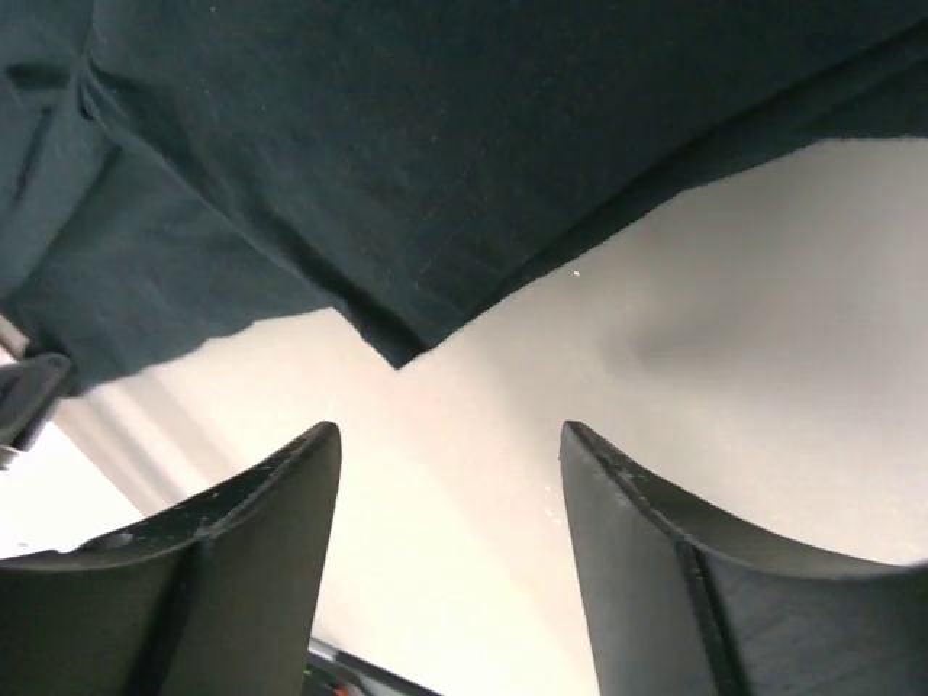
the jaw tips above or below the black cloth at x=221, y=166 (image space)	below
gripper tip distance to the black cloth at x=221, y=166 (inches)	4.4
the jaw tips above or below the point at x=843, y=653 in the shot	above
